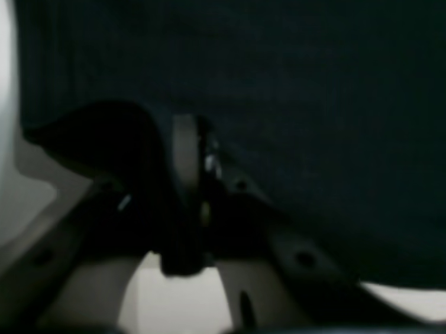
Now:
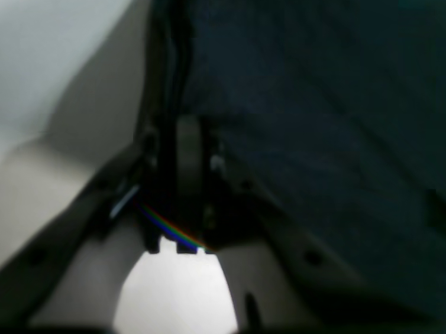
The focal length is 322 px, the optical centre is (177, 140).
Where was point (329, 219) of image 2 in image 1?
[272, 63]
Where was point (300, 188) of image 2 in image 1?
[219, 40]
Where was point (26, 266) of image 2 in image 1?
on the gripper
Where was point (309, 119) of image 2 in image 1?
out of view
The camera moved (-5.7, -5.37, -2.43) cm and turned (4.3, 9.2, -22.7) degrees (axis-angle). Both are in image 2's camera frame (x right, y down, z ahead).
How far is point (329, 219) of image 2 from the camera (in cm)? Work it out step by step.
Match in image 1: (272, 63)
Lens distortion: small
Corrected for the turn = (272, 63) rotated by (-4.3, -9.2, 22.7) degrees = (235, 121)
Disparity in y = 121 - 219 = -98 px
Pixels from centre = 121 - 140 = -19 px
Depth = (focal length * move down - pixels from centre * move ahead) / disparity = (322 * (-5.37) - (-19) * (-2.43)) / (-98) = (-1729.14 - 46.17) / (-98) = -1775.31 / (-98) = 18.1 cm
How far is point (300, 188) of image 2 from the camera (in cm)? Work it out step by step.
Match in image 1: (219, 40)
Lens distortion: small
Corrected for the turn = (219, 40) rotated by (-4.3, -9.2, 22.7) degrees = (197, 80)
Disparity in y = 80 - 188 = -108 px
Pixels from centre = 80 - 140 = -60 px
Depth = (focal length * move down - pixels from centre * move ahead) / disparity = (322 * (-5.37) - (-60) * (-2.43)) / (-108) = (-1729.14 - 145.8) / (-108) = -1874.94 / (-108) = 17.4 cm
